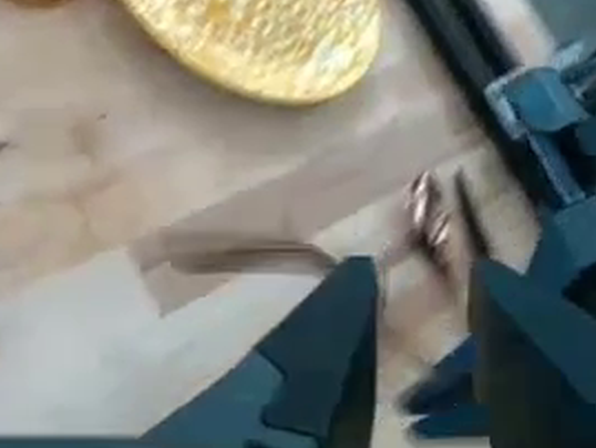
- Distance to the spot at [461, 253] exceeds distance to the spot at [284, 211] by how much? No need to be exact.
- About 7 centimeters
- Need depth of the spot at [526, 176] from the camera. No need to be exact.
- About 59 centimeters
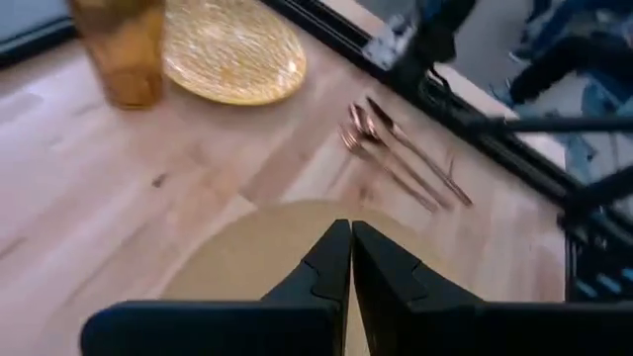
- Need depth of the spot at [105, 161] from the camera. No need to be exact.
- About 33 centimeters
